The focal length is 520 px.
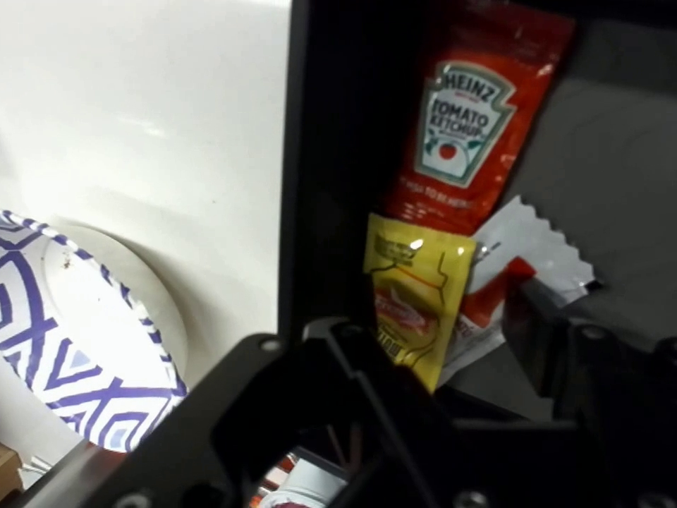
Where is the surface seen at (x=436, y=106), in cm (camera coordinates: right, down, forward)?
(2.8, -4.2, 14.9)

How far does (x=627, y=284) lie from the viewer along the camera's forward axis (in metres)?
0.158

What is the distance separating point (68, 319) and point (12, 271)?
0.142 feet

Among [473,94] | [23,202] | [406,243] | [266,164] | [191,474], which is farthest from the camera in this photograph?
[23,202]

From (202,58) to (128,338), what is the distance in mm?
177

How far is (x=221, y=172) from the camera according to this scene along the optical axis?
21.2cm

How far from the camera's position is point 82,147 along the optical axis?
24.3 centimetres

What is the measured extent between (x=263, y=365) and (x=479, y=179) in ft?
0.282

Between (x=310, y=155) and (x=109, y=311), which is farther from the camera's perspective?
(x=109, y=311)

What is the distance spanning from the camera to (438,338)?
0.181m

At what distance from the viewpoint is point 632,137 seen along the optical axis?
0.139 m

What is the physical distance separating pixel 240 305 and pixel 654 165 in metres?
0.177

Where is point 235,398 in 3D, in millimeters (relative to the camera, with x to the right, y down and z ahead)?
(-20, 28, 100)

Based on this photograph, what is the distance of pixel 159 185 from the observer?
23.3 cm

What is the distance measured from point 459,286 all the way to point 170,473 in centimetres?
11.2

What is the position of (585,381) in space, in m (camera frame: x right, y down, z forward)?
(0.048, 0.025, 0.101)

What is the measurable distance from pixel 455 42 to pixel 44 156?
0.700 feet

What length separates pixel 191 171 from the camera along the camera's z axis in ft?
0.721

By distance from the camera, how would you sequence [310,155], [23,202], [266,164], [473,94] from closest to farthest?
[310,155]
[473,94]
[266,164]
[23,202]

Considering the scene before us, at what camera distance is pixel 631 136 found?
0.456 feet

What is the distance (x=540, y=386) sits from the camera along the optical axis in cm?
14.0

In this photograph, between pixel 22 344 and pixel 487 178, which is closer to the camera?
pixel 487 178
